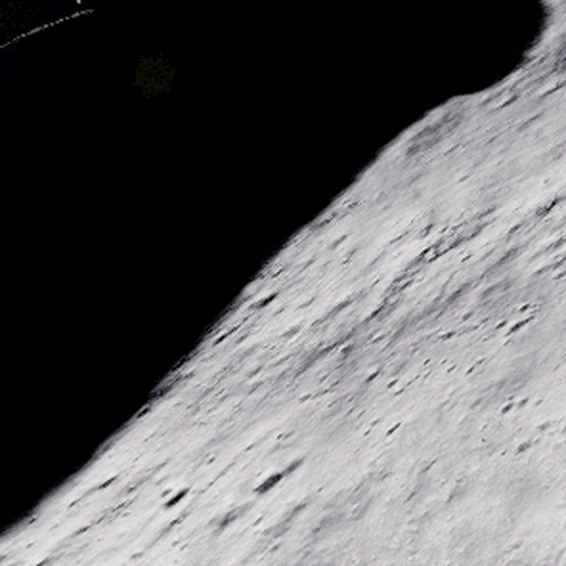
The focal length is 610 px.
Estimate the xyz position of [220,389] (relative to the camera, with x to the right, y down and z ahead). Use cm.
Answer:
(-212, 336, 2175)

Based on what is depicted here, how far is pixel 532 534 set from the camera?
10.9 metres

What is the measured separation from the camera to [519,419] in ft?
42.4

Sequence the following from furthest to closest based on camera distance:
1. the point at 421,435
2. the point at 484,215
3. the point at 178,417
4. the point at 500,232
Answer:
the point at 178,417 > the point at 484,215 > the point at 500,232 > the point at 421,435

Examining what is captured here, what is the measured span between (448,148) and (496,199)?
6.85 meters

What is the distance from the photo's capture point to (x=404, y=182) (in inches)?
1038

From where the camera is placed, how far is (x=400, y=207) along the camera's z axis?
2462 centimetres

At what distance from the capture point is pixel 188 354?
82.7 feet

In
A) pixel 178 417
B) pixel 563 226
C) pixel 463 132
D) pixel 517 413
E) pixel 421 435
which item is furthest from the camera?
pixel 463 132

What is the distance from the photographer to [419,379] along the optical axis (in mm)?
15721

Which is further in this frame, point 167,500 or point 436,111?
point 436,111

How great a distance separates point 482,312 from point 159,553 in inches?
393

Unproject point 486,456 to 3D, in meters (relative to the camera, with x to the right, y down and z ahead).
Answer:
(3.82, 3.10, 12.68)

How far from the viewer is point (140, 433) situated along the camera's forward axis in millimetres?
22591

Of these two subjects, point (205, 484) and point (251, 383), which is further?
point (251, 383)

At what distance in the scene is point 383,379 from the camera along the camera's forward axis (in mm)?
16658

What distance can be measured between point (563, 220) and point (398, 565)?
10543mm

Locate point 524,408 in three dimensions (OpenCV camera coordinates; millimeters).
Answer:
(4744, 2311, 13053)

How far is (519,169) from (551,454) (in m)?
12.7

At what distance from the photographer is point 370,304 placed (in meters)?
20.1

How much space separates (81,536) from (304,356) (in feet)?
27.1

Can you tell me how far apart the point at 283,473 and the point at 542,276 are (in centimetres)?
810

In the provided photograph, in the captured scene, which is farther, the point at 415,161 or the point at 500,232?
the point at 415,161
